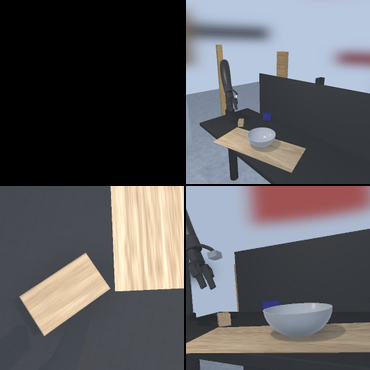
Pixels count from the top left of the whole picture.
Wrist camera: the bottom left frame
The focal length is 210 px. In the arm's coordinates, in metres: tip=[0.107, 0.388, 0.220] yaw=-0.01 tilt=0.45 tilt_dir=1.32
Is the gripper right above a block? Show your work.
Block: at (64, 294)
Where the gripper would land: (113, 312)
Error right in the picture: about -0.050 m
Error up in the picture: about 0.019 m
Picture right, in the arm's axes = (cos(yaw), sin(yaw)) = (cos(-0.01), sin(-0.01)) = (1.000, -0.010)
Picture up, in the arm's axes = (-sin(yaw), cos(yaw)) = (0.010, 1.000)
Move = error right * picture right + error up * picture up = -0.050 * (1.000, -0.010) + 0.019 * (0.010, 1.000) = (-0.050, 0.019) m
New position = tip + move = (0.107, 0.388) + (-0.050, 0.019) = (0.057, 0.407) m
Distance to move = sqrt((-0.050)^2 + 0.019^2) = 0.053 m
Lined up (within 0.02 m)? 0.053 >= 0.02, so no
